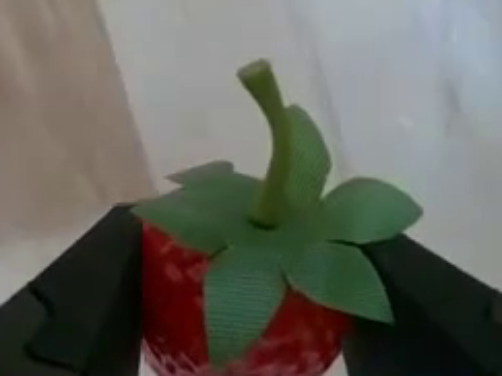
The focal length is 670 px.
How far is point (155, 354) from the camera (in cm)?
9.2
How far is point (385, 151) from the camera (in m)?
0.15
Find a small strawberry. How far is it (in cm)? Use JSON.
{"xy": [261, 277], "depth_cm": 8.4}
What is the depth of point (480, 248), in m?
0.15
